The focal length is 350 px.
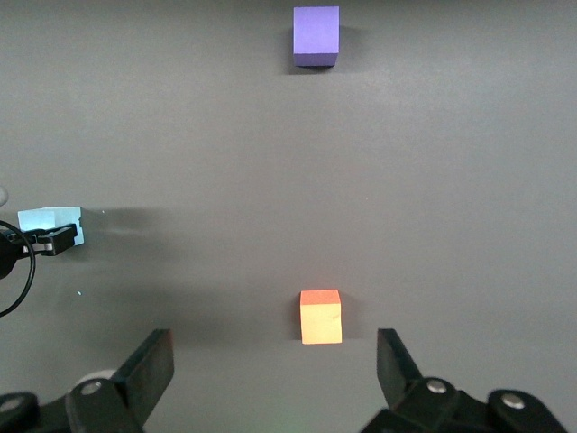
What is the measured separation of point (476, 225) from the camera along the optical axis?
21.77 inches

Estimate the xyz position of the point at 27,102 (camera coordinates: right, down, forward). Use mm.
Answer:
(-427, -187, 560)

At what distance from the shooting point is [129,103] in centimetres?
55.2

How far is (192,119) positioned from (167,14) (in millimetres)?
161

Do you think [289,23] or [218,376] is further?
[218,376]

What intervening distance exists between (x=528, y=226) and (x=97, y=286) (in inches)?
28.38

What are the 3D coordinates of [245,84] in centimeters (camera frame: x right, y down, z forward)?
(-7.0, -20.7, 54.0)

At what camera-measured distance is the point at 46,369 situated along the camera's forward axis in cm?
62.6

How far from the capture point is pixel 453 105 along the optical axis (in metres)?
0.529

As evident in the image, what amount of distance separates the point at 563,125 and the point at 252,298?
0.555 meters

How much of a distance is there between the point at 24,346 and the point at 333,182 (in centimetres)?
62.1

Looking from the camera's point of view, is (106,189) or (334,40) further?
(106,189)

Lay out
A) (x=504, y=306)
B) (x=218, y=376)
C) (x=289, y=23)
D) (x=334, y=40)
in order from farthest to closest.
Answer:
1. (x=218, y=376)
2. (x=504, y=306)
3. (x=289, y=23)
4. (x=334, y=40)

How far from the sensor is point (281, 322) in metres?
0.593

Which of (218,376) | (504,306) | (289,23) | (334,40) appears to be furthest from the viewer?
(218,376)

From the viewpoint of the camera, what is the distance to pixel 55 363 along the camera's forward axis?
2.047ft

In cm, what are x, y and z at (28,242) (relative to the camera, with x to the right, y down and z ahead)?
(-33.9, 3.1, 44.6)

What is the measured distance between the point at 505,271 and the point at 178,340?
560 mm

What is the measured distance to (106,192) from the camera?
574mm

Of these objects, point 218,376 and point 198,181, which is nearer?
point 198,181

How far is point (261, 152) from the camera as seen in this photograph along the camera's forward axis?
0.553 metres

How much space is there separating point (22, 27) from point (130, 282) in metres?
0.438

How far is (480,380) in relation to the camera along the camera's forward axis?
1.934ft
